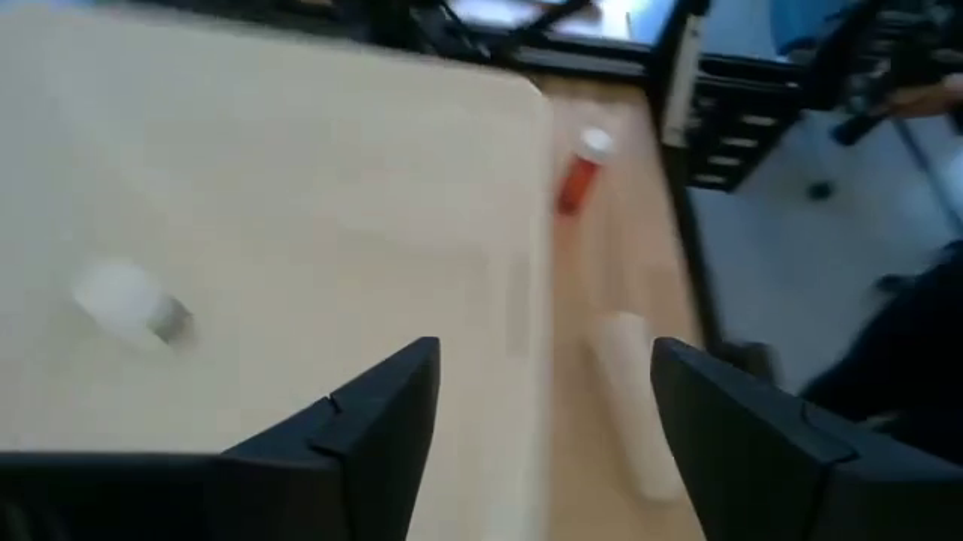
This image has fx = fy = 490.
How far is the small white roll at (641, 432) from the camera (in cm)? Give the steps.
Real size ≈ 16.8 cm
Opposite edges: (616, 312), (655, 499)
Size in the image = √((655 − 616)² + (499 − 312)²) = 191 px
Distance = focal length × real size / size in the image = 490 × 16.8 / 191 = 43.1 cm
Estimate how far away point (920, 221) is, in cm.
174.3
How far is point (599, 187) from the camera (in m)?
0.587
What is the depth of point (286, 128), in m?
0.358
